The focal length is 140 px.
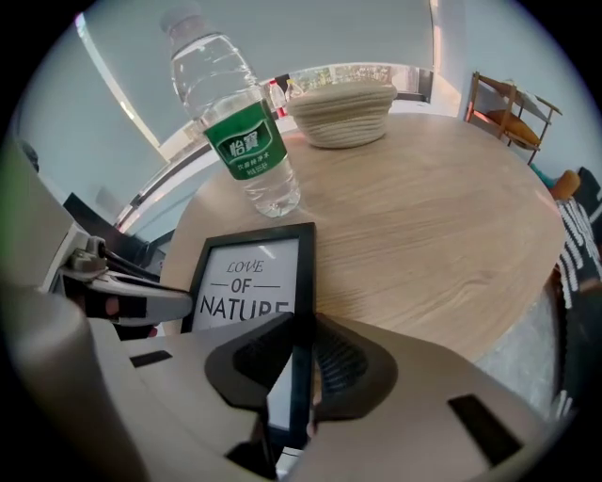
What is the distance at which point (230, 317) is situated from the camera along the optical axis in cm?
13.1

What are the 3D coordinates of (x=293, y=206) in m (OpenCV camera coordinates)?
(-0.010, -0.045, 0.186)

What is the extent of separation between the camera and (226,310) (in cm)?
13.0

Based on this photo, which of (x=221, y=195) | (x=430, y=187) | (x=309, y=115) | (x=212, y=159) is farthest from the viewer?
(x=212, y=159)

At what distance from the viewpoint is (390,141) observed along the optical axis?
218 mm

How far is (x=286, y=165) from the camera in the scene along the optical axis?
0.155m

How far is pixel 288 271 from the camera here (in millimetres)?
131

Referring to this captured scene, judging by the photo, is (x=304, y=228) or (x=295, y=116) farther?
(x=295, y=116)

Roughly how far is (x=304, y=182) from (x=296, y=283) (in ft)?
0.523

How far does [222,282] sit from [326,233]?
13.2 centimetres

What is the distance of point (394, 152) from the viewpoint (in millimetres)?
199

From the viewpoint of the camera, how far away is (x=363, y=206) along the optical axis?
6.35 inches

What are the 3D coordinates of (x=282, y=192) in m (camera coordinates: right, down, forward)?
(-0.023, -0.058, 0.168)

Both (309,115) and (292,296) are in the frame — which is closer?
(292,296)

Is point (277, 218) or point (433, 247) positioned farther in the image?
point (277, 218)

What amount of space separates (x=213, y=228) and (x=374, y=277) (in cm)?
24.9

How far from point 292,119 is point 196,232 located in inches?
30.61

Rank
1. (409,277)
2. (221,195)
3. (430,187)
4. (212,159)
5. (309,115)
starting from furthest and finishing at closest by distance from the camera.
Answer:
(212,159) → (221,195) → (309,115) → (430,187) → (409,277)

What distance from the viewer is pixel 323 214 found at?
172 millimetres

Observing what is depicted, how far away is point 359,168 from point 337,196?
69mm

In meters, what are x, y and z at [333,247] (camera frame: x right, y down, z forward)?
(0.033, 0.007, 0.146)

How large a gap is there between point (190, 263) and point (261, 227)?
14.2 cm

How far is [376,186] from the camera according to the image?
171 mm
